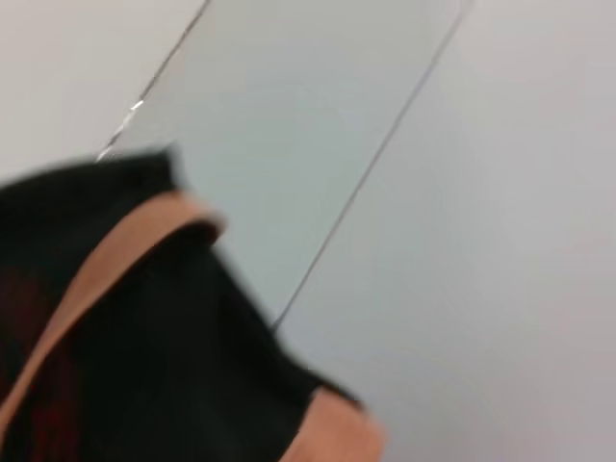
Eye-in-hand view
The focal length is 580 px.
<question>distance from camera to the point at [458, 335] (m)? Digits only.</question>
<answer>0.57</answer>
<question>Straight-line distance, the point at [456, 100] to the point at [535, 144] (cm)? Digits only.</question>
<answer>10</answer>
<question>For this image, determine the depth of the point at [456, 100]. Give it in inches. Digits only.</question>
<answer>25</answer>
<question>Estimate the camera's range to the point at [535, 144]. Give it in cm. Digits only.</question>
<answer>60</answer>
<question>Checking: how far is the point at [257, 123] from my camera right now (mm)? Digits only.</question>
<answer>689</answer>
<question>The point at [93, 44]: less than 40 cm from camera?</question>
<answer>no</answer>
